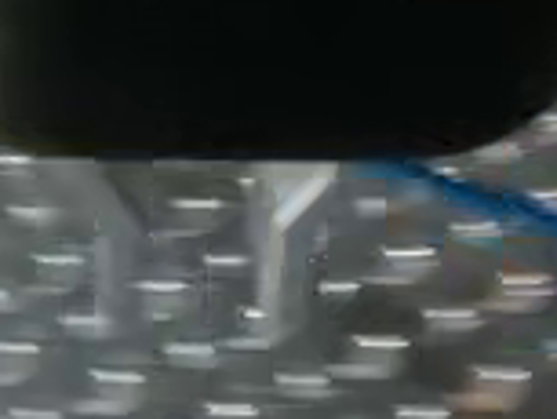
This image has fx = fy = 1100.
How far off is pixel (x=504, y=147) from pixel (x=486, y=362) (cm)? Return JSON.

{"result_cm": 4.8}

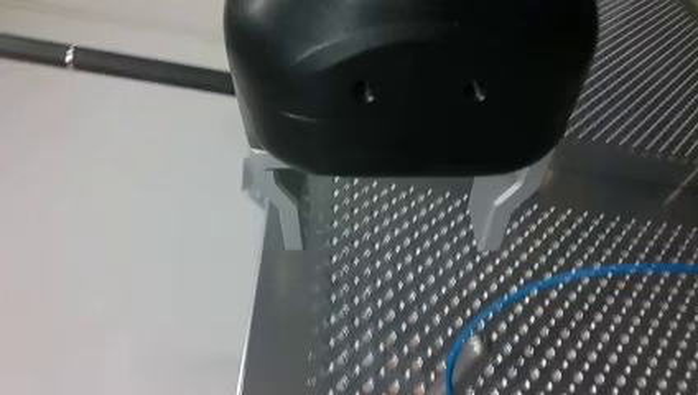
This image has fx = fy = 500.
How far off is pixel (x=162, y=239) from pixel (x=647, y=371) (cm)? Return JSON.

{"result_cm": 45.4}

